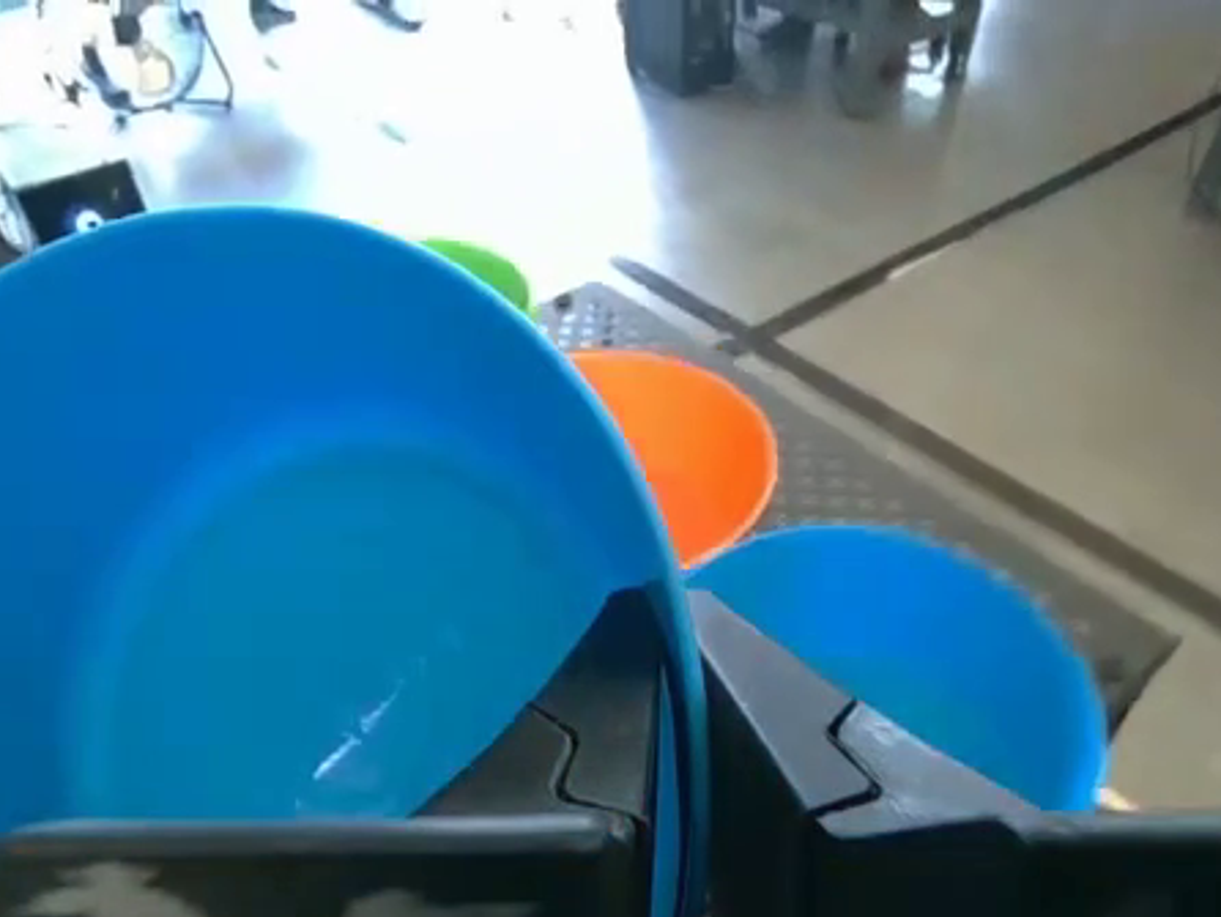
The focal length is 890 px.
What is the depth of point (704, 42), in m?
3.588
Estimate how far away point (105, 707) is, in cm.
13.8
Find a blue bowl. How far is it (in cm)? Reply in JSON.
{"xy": [926, 639], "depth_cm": 27.4}
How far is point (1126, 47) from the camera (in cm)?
383.7
